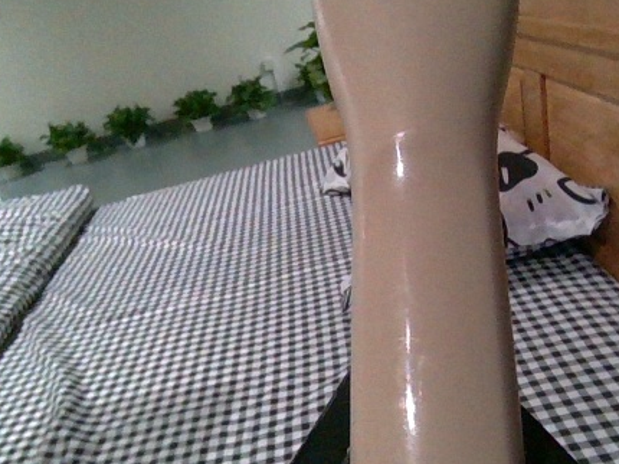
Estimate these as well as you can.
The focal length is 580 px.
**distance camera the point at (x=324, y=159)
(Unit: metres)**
1.539 m

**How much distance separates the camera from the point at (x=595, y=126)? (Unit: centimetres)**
73.1 cm

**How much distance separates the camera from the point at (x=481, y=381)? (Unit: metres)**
0.072 m

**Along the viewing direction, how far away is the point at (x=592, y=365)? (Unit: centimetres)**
61.9 cm

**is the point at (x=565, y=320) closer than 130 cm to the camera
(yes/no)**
yes

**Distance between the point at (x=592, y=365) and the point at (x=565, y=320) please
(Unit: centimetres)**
9.3 cm

